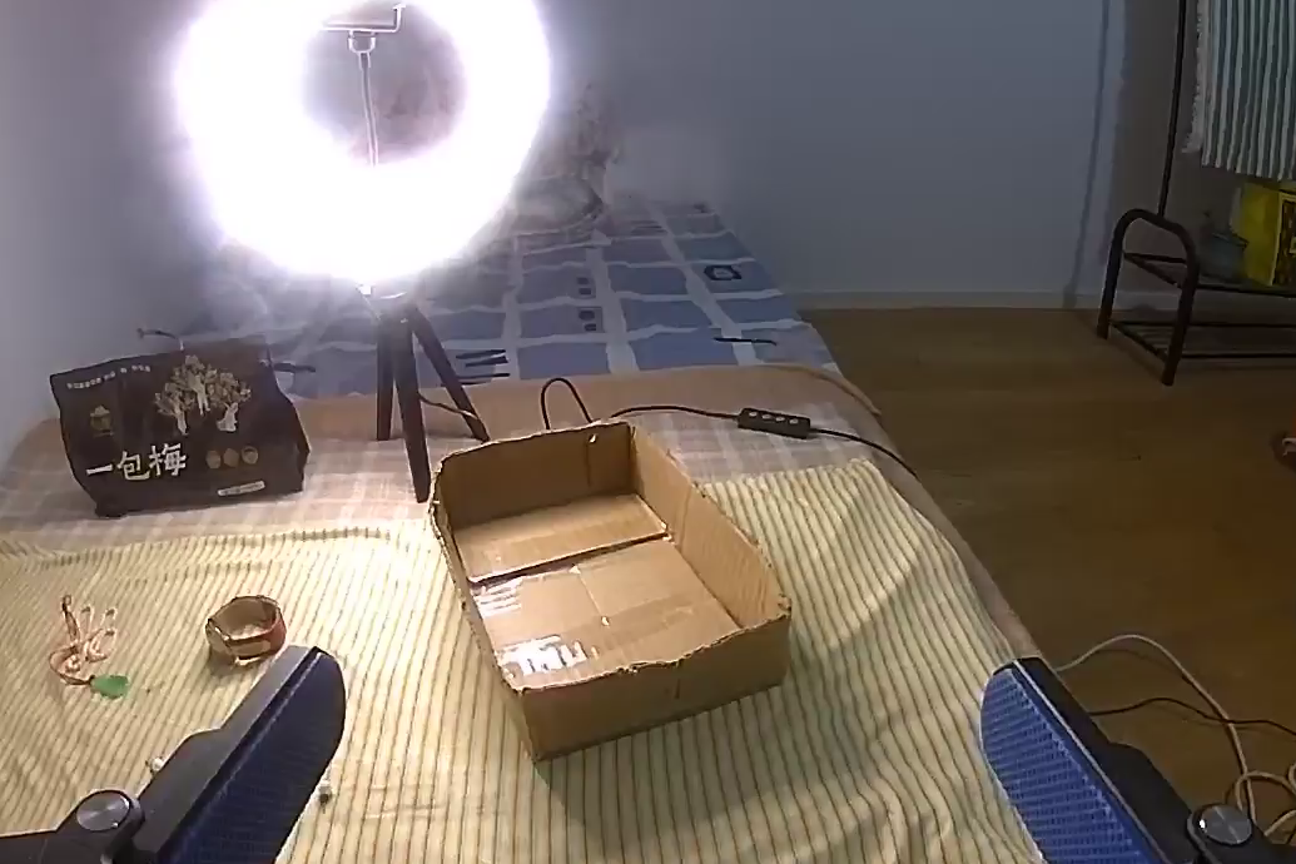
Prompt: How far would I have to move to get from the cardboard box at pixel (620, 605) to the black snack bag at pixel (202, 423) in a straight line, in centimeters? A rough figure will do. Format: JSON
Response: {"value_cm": 42}

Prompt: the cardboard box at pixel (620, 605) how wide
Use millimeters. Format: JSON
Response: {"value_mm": 190}

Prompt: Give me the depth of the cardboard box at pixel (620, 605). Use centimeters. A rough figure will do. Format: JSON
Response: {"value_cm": 52}

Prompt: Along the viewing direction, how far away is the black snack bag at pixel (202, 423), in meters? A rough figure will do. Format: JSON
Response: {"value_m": 0.61}

